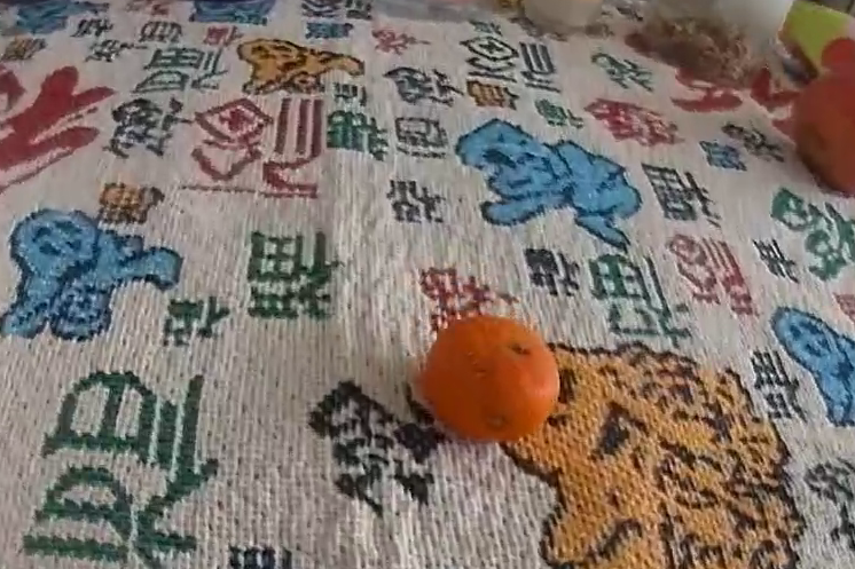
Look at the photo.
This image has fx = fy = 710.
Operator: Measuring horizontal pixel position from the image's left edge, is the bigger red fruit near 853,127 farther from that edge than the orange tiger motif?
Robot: yes
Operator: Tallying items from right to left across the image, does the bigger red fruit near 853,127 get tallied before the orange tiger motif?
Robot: yes
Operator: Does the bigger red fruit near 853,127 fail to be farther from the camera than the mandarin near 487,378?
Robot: no
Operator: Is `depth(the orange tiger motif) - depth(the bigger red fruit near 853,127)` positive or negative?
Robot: negative
